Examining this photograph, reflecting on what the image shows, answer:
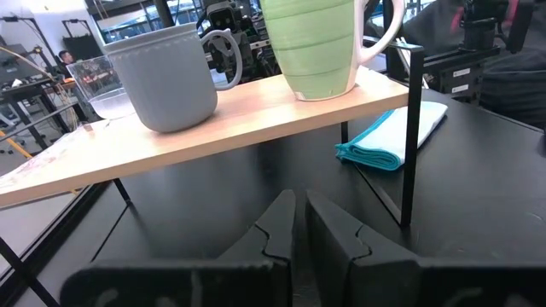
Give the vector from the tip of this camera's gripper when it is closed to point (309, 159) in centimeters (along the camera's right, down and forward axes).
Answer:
(4.7, -1.3, 35.5)

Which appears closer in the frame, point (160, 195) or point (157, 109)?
point (157, 109)

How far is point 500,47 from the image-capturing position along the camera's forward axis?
2.403 feet

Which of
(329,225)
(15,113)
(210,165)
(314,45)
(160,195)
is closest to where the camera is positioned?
(329,225)

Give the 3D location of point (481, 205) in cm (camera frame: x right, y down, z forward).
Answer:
(22.2, 5.4, 29.4)

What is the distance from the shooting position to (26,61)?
3812 millimetres

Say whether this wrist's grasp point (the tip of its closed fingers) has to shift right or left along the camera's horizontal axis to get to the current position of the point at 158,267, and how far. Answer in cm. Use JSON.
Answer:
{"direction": "left", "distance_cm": 2.5}

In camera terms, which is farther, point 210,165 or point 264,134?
point 210,165

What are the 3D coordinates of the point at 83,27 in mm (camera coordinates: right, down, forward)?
(-2980, -1995, 4236)

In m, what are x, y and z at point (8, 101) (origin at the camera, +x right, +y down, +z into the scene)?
(-3.631, -0.741, 3.730)

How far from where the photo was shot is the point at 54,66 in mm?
4191

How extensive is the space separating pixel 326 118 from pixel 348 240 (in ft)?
0.58

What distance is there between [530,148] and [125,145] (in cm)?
48.9

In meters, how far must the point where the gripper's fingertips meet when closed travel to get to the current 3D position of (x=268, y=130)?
0.13

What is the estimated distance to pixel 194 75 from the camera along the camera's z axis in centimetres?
25.9

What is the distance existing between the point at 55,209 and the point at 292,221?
589 millimetres

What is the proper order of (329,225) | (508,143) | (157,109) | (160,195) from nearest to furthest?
(329,225) → (157,109) → (508,143) → (160,195)

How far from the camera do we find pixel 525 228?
259 millimetres

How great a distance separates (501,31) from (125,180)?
998 millimetres

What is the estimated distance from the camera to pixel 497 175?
1.077 feet

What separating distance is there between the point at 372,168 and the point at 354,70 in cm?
19.0

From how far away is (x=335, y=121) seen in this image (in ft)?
0.77

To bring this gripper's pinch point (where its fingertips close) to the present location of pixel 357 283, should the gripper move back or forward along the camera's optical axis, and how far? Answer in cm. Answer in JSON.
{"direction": "back", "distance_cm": 5.3}

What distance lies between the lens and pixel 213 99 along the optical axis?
285 millimetres

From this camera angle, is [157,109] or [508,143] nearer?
[157,109]

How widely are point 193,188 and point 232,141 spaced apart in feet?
0.87

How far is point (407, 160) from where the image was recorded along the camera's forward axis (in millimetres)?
255
